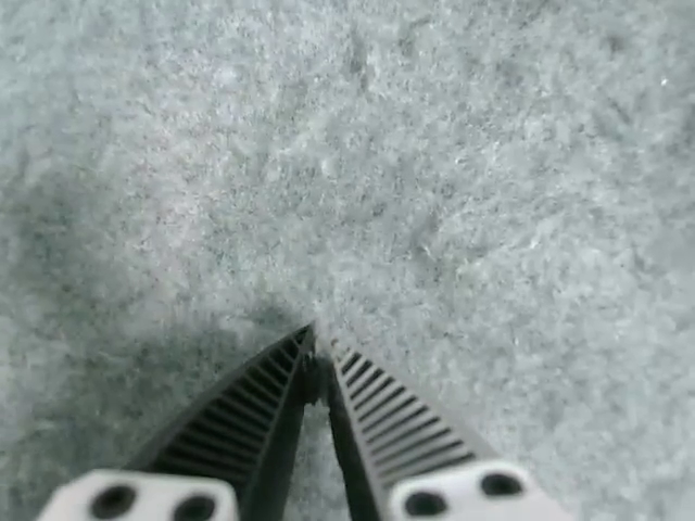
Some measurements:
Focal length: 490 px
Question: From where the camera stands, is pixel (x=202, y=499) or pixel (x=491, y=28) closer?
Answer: Pixel (x=202, y=499).

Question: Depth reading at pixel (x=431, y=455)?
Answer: It's 8.4 centimetres away.

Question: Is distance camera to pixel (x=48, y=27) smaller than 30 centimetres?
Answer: yes

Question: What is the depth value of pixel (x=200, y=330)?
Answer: It's 14.7 centimetres away.

